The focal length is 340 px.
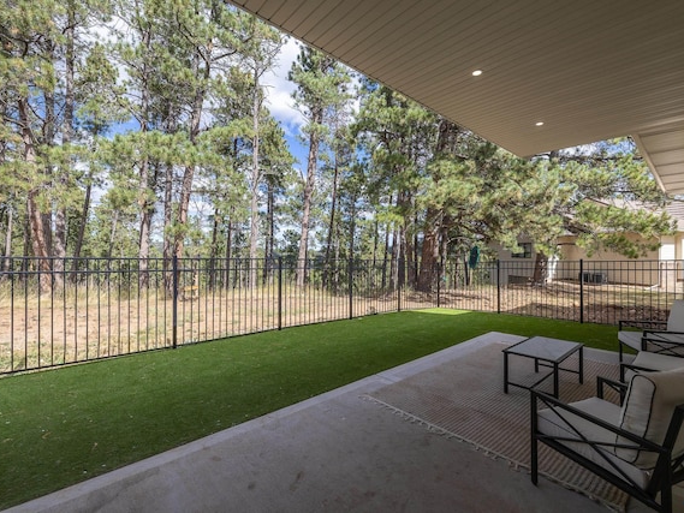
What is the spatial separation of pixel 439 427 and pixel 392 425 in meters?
0.37

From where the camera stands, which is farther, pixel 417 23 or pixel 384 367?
pixel 384 367

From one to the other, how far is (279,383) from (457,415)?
1.84 m

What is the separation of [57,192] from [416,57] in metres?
10.2

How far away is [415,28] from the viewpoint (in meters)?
3.25

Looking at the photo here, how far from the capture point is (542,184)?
887cm

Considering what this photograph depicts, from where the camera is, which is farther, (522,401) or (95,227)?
(95,227)

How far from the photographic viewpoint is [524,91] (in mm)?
4409

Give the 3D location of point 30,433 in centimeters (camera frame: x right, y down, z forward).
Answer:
(-239, 136, 264)

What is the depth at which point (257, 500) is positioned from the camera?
6.13 feet

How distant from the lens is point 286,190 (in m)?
21.9

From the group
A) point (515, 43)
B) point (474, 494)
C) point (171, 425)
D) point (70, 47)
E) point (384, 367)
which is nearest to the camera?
point (474, 494)

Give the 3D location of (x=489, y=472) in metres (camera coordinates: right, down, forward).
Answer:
(0.93, 1.36, 2.10)

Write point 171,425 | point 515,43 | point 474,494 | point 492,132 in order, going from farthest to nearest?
point 492,132
point 515,43
point 171,425
point 474,494

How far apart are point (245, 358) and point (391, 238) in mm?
24329

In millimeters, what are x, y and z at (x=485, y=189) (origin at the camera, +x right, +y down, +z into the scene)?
(4225, -1980, 9866)

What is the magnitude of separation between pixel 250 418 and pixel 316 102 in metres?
15.2

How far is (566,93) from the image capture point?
14.3 ft

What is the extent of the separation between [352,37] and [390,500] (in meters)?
3.92

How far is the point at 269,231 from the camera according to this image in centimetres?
2389

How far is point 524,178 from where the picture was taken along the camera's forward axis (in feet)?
30.8

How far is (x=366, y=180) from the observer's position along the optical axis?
11972mm
